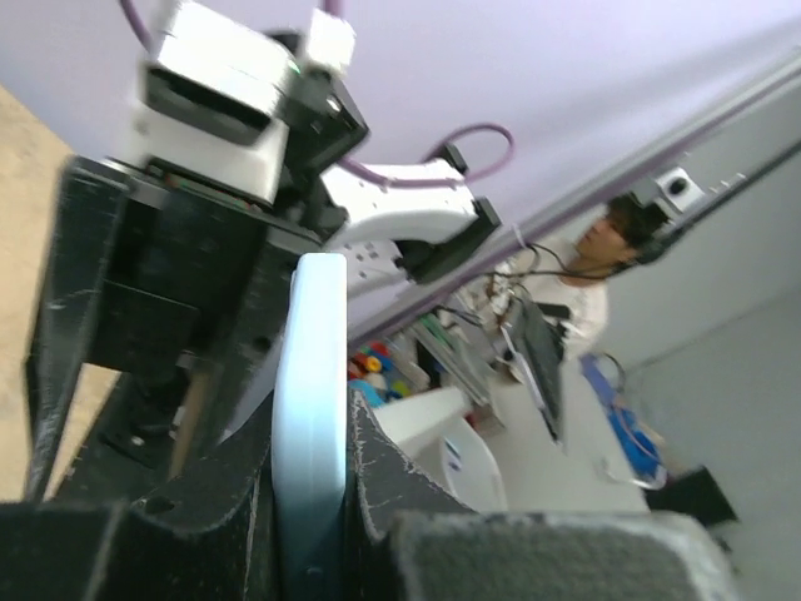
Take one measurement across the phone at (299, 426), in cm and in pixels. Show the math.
True size ≈ 1.2 cm
Edge pixels: (272, 426), (346, 426)
Size in pixels = 346 − 272 = 74 px
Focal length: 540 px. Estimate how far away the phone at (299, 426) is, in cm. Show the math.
Distance = focal length × true size / size in pixels = 540 × 1.2 / 74 = 8.8 cm
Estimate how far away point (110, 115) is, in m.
0.745
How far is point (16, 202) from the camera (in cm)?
62.5
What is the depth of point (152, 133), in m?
0.192
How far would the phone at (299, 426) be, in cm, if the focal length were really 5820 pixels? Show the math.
Distance = focal length × true size / size in pixels = 5820 × 1.2 / 74 = 94.4 cm
